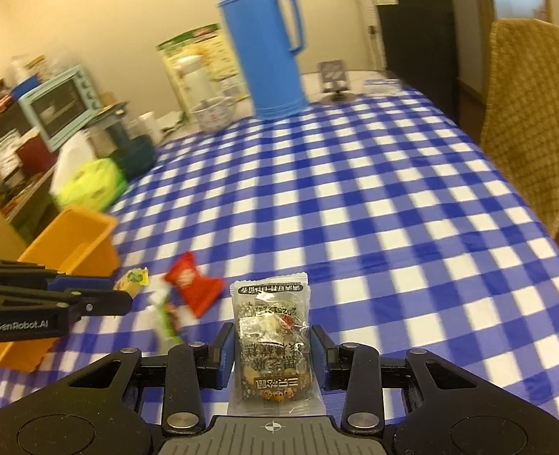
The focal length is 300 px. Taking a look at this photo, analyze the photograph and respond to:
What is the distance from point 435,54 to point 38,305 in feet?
3.92

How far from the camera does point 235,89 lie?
815 millimetres

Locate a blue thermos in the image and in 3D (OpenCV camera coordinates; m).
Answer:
[264,51], at (-0.027, -0.363, 0.559)

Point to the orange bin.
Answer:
[83, 220]

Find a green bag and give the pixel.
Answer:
(87, 183)

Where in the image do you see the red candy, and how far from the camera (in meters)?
(190,288), 0.298 meters

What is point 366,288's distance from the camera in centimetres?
27.3

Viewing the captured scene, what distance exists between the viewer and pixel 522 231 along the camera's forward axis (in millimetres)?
268

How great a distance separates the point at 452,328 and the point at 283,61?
0.58 m

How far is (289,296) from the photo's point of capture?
14.3 cm

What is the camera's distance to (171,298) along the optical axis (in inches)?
12.65

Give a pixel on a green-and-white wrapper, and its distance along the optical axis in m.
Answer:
[164,323], 0.269 m

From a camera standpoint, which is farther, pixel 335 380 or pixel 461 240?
pixel 461 240

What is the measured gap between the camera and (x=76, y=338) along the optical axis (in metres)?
0.31

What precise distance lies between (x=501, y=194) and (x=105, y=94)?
1.61 metres

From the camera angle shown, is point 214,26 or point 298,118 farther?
point 214,26

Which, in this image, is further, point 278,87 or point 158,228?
point 278,87

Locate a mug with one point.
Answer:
(213, 115)

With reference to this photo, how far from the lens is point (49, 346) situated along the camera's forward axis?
30.4cm

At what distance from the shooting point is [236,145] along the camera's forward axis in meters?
0.57

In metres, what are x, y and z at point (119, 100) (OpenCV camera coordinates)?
(-0.796, -0.661, 1.312)

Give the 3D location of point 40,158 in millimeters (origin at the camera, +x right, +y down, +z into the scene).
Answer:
(-856, -274, 846)

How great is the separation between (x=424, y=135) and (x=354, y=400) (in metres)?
0.49
